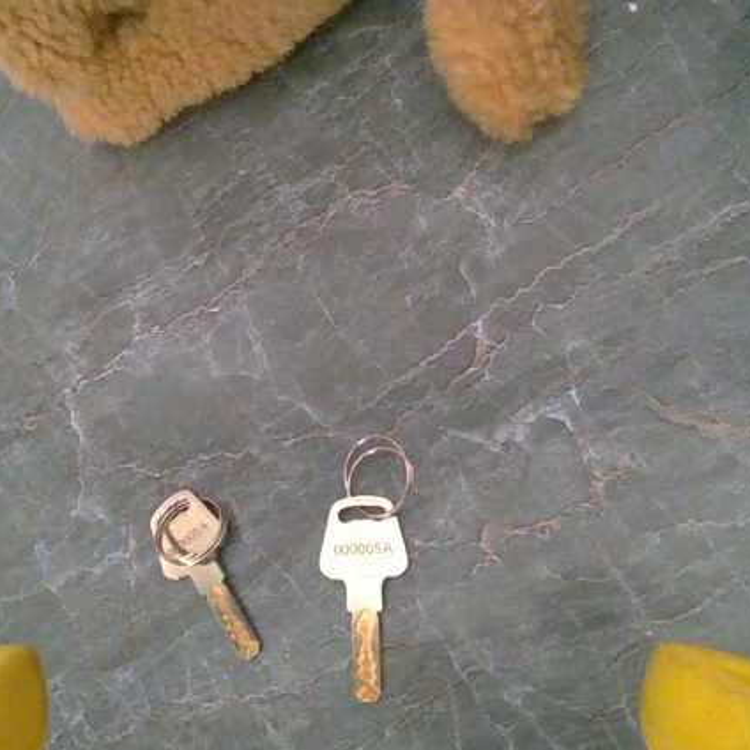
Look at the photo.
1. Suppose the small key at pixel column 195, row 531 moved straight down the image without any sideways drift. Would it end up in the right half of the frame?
No.
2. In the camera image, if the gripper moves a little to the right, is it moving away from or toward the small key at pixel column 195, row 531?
Away from.
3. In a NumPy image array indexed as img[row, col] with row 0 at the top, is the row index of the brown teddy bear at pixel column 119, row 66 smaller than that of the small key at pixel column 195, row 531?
Yes.
